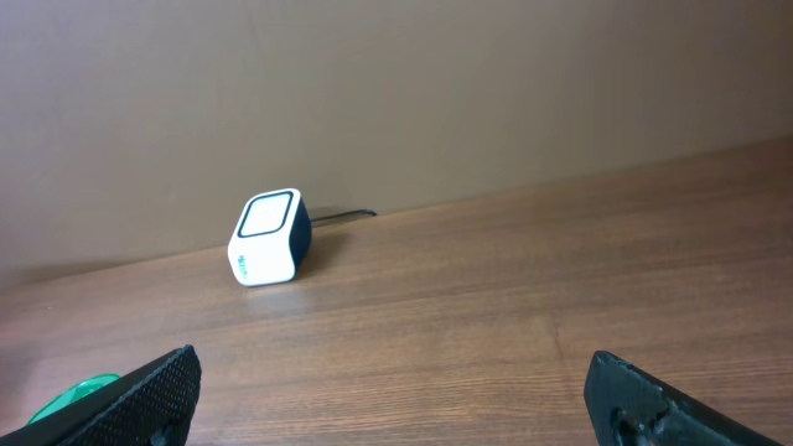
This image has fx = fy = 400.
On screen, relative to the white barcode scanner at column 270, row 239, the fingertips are lower.
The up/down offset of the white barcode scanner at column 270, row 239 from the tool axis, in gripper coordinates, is 16 centimeters down.
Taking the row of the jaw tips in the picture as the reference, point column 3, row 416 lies below it.
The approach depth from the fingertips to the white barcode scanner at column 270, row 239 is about 38 centimeters.
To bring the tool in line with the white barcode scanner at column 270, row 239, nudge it left.
